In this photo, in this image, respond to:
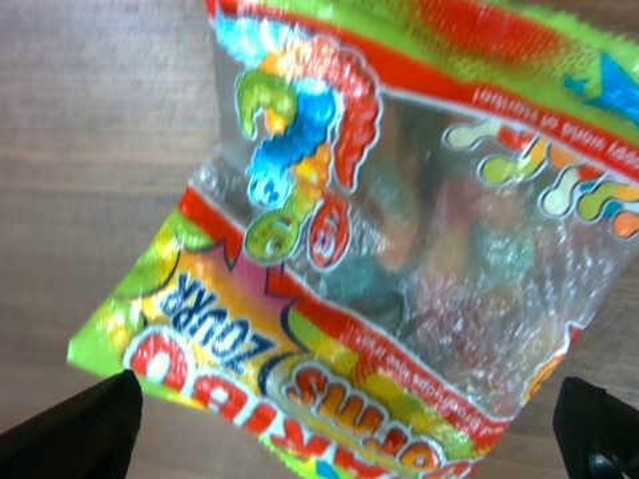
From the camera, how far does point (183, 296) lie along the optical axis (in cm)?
13.2

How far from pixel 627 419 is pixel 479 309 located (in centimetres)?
5.2

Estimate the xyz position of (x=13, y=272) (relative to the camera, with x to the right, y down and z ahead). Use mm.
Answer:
(-125, 13, 185)

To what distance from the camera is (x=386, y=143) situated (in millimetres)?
116

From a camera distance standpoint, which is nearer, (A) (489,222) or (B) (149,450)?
(A) (489,222)

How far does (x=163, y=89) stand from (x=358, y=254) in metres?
0.087

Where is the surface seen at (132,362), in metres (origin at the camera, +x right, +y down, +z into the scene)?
(-0.057, 0.038, 0.136)

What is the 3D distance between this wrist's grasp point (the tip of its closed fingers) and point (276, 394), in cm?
3.9

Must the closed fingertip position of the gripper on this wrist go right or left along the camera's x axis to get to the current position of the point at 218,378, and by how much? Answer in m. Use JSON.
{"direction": "left", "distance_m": 0.036}

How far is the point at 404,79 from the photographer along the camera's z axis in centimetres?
11.1

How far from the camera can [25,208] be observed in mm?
174

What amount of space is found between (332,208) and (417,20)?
0.178ft

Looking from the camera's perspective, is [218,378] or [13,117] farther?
[13,117]

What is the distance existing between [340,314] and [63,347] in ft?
0.442

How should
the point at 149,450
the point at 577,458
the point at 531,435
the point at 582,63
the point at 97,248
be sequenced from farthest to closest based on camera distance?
the point at 149,450 > the point at 97,248 > the point at 531,435 > the point at 582,63 > the point at 577,458

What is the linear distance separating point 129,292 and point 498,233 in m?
0.111

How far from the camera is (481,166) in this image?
0.371 feet

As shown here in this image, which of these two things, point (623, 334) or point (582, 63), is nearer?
point (582, 63)

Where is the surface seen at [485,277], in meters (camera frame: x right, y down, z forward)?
(0.046, 0.011, 0.117)

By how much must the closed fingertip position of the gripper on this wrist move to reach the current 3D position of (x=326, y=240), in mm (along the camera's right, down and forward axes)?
(-4, -34, 29)

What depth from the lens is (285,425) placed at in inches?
5.09

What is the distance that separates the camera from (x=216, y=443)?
0.610 ft

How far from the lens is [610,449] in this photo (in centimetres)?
7.3

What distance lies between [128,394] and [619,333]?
0.473 ft

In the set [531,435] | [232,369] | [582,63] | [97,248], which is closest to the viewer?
[582,63]

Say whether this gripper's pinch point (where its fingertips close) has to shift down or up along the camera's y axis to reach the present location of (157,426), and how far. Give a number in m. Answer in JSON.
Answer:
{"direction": "down", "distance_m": 0.046}

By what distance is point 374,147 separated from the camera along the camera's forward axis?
117 mm
